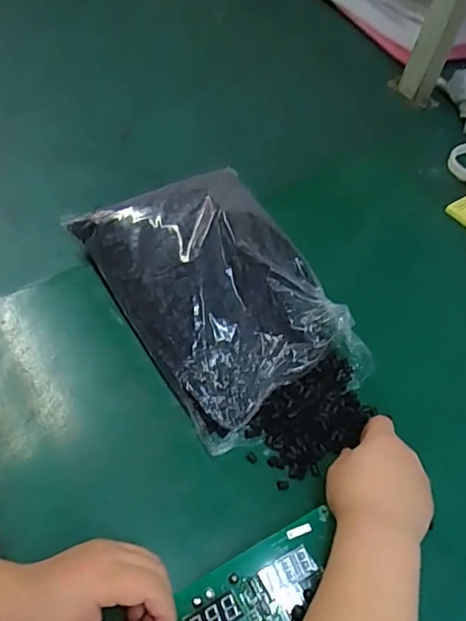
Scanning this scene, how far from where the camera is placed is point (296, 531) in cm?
37.6

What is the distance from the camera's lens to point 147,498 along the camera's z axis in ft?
1.34

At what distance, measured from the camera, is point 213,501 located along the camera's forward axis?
413 mm

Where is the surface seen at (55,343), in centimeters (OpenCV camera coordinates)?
(-17.3, 3.4, 49.1)

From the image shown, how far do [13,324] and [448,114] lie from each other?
751mm

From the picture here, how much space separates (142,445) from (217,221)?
0.23 meters

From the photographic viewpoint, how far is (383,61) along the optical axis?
3.065 ft

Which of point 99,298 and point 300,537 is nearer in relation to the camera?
point 300,537

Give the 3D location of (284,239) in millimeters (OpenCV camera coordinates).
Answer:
(51, -71, 532)

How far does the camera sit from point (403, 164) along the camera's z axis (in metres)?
0.78

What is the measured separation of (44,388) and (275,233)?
27.1 centimetres

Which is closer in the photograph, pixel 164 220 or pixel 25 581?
pixel 25 581

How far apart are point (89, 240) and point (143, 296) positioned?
0.10m

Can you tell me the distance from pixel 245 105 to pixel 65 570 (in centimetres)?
118.7

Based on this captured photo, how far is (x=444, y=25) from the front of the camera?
0.81 meters

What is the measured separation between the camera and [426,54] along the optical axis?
2.775 feet

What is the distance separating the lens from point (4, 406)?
1.447 ft

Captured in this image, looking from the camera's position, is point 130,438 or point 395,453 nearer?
point 395,453

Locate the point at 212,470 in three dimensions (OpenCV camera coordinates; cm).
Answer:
(-1.8, 13.8, 43.2)

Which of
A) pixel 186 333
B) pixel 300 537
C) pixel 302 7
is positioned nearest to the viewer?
pixel 300 537

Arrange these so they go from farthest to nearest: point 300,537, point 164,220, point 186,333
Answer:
point 164,220
point 186,333
point 300,537

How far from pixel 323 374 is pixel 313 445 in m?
0.07

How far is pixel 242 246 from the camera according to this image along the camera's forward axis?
0.49 meters
